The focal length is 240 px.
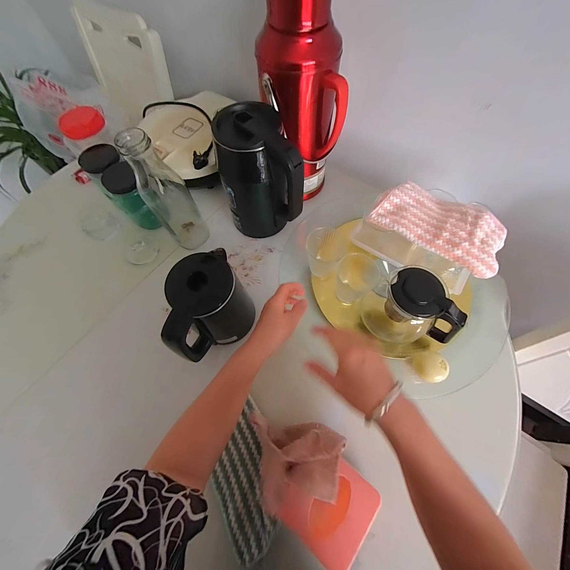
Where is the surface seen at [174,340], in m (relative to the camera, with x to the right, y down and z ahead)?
(-0.184, 0.092, 0.404)

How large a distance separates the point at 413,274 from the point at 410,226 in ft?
0.349

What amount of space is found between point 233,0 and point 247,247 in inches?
25.29

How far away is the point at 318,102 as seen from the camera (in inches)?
18.15

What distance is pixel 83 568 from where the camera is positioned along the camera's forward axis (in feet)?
0.579

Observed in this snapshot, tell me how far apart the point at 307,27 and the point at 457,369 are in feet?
2.137

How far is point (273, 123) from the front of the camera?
16.23 inches

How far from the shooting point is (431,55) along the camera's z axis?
43.4 cm

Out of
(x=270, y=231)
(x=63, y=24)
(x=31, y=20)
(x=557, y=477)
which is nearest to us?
(x=270, y=231)

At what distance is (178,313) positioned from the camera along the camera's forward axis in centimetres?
41.1

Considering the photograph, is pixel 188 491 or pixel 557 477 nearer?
pixel 188 491

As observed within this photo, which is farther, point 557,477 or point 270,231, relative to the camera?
point 557,477

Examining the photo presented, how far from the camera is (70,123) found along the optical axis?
0.531 metres

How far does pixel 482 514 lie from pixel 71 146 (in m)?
0.985

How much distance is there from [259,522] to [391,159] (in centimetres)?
76.9

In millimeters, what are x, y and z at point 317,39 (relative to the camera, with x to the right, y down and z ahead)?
(53, -398, 395)

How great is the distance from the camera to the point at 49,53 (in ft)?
3.535

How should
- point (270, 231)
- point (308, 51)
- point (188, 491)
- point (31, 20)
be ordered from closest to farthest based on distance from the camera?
point (188, 491) < point (308, 51) < point (270, 231) < point (31, 20)

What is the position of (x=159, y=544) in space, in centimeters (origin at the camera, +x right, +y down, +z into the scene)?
(-10.7, 22.2, 20.9)

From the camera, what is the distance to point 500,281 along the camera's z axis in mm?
520

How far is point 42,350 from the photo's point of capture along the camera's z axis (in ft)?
2.814

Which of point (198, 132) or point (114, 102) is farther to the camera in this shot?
point (114, 102)

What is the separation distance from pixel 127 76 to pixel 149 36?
0.552ft
